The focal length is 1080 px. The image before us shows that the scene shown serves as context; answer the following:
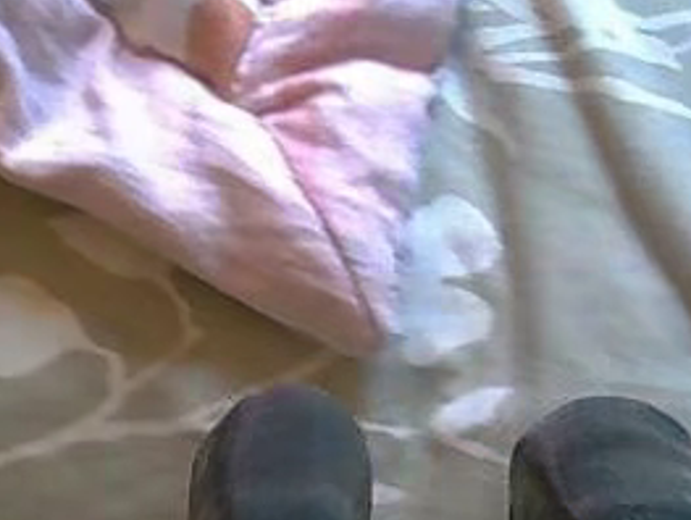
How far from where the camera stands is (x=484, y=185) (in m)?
0.26

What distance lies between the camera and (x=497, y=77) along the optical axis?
0.859ft

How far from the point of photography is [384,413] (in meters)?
0.25

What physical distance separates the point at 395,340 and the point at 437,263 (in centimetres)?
2.1

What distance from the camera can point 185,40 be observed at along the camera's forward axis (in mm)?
246

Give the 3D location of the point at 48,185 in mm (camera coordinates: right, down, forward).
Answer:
(-64, -16, 234)

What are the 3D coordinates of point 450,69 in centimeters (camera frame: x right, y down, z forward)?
(2.5, -4.5, 26.3)

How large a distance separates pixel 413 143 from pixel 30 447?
0.374 ft

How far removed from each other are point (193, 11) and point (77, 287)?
6.7 cm

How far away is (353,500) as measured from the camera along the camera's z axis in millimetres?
84

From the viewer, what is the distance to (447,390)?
0.807 ft

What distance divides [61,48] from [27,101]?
14 millimetres

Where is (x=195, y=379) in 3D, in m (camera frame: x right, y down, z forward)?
(-0.035, 0.028, 0.244)

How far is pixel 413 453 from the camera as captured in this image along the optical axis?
0.24 metres

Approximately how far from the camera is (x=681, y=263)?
245 millimetres

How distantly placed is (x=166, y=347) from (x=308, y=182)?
0.167 feet

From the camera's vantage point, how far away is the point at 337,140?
240 millimetres

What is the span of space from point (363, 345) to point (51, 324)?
7.3cm
